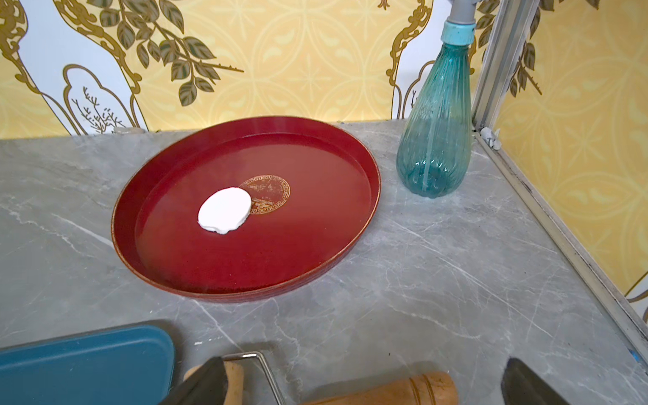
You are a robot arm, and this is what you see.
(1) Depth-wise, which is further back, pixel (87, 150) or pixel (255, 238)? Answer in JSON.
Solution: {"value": "pixel (87, 150)"}
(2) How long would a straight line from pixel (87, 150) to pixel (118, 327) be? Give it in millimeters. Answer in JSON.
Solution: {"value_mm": 317}
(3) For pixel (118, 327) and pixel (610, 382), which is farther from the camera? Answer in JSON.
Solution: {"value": "pixel (118, 327)"}
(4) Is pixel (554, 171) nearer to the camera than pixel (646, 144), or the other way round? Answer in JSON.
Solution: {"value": "pixel (646, 144)"}
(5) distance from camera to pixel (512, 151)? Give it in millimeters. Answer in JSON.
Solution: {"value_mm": 481}
